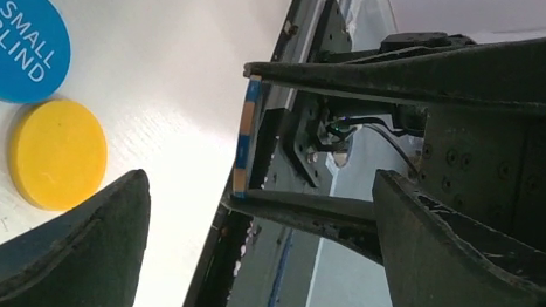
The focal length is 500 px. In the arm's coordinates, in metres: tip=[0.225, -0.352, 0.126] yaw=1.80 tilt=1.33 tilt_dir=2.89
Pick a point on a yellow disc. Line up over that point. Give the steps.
Yellow disc: at (59, 140)
Spot straight below the gripper: (12, 186)
Error right in the image ≈ 0.019 m
Error up in the image ≈ 0.020 m
Image right, in the arm's axes = (cos(yaw), sin(yaw)) = (cos(1.80), sin(1.80)) = (-0.227, 0.974)
Image up, in the arm's axes = (-sin(yaw), cos(yaw)) = (-0.974, -0.227)
Move = error right · image right + error up · image up = 0.019 · (-0.227, 0.974) + 0.020 · (-0.974, -0.227) = (-0.024, 0.014) m
Target = tip + move = (0.225, -0.352) + (-0.024, 0.014) = (0.201, -0.338) m
Length of the move = √((-0.024)² + 0.014²) = 0.028 m
Lined up before the move (within 0.02 m)? 0.028 ≥ 0.02, so no
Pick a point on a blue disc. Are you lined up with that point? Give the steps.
Blue disc: at (11, 34)
Spot straight below the gripper: (12, 186)
Error right in the image ≈ -0.008 m
Error up in the image ≈ 0.061 m
Image right, in the arm's axes = (cos(yaw), sin(yaw)) = (cos(1.80), sin(1.80)) = (-0.227, 0.974)
Image up, in the arm's axes = (-sin(yaw), cos(yaw)) = (-0.974, -0.227)
Move = error right · image right + error up · image up = -0.008 · (-0.227, 0.974) + 0.061 · (-0.974, -0.227) = (-0.058, -0.022) m
Target = tip + move = (0.225, -0.352) + (-0.058, -0.022) = (0.167, -0.374) m
Length of the move = √((-0.058)² + (-0.022)²) = 0.062 m
Lined up (within 0.02 m)? 0.062 ≥ 0.02, so no
